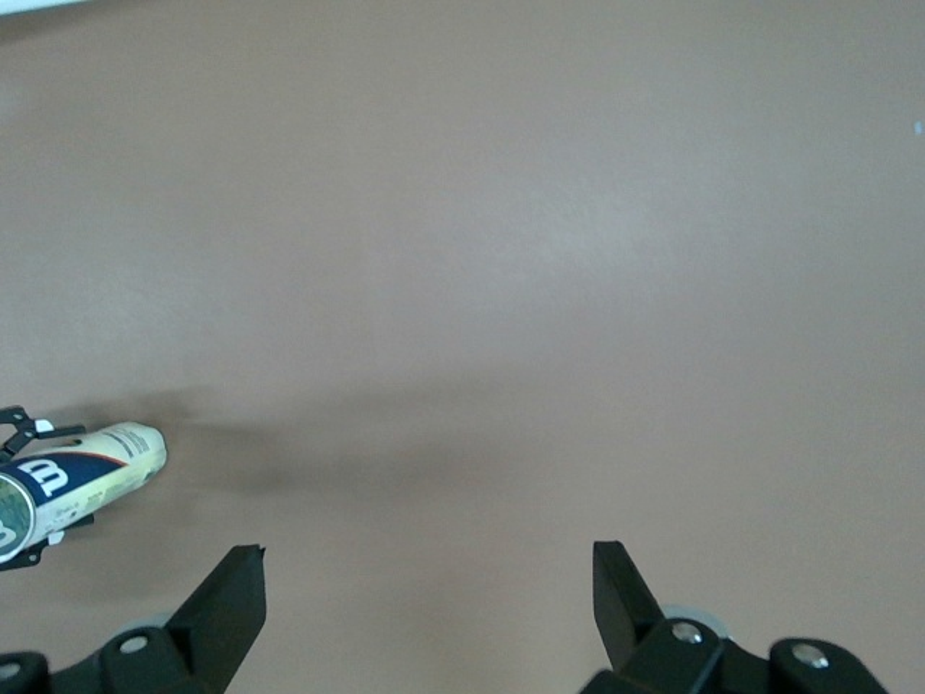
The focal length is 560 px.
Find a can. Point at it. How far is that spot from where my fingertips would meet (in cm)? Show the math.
Where the fingertips would meet: pixel (429, 552), depth ≈ 16.4 cm
Can: pixel (55, 485), depth ≈ 47.2 cm
Forward = object depth − fingertip depth = 47.2 − 16.4 = 30.8 cm
Right of the fingertips ≈ -33.9 cm
Down from the fingertips ≈ 5.6 cm
Total distance = √(forward² + right² + down²) = √(30.8² + (-33.9)² + 5.6²) = 46.1 cm
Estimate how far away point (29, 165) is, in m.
0.63
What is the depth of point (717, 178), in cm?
57.9
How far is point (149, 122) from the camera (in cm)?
61.7
